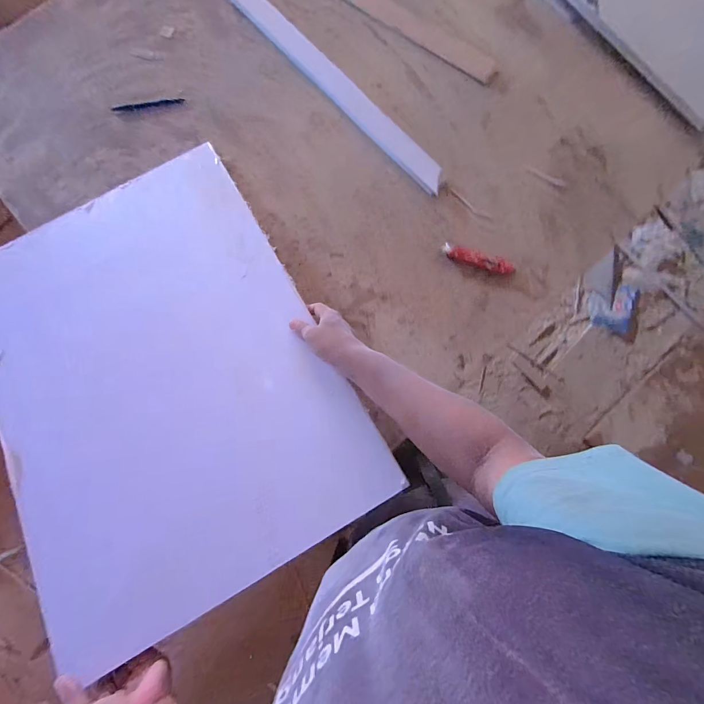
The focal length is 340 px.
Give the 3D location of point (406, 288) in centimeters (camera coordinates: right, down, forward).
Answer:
(10.9, -12.7, 67.7)

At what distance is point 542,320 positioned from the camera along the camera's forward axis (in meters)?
1.459

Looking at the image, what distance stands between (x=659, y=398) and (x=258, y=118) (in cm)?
172.4

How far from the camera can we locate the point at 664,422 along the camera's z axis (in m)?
1.354

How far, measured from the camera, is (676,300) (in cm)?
149.0

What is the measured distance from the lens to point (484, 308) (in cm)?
65.8

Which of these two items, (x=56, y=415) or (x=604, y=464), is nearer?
(x=604, y=464)

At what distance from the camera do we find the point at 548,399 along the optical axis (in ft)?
4.621

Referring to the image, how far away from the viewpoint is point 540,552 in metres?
0.198

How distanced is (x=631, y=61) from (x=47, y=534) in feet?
4.876

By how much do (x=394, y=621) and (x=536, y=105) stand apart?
0.934 metres

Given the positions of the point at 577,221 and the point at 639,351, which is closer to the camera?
the point at 577,221

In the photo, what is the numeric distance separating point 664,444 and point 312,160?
1648mm

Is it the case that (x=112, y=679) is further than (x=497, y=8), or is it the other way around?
(x=497, y=8)

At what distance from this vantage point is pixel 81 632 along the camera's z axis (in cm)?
47.8

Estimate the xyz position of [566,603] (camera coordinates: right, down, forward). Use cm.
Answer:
(10.4, 12.2, 16.5)

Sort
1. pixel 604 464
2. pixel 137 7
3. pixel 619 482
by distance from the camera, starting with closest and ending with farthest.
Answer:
pixel 619 482, pixel 604 464, pixel 137 7

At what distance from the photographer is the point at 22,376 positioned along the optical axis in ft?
1.889

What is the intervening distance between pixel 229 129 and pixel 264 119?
78mm

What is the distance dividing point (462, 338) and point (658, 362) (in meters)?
1.320

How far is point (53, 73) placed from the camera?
2.477ft

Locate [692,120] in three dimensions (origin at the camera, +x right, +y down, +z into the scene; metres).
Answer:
(0.753, -0.513, 0.755)

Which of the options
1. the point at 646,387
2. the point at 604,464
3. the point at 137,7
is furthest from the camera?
the point at 646,387
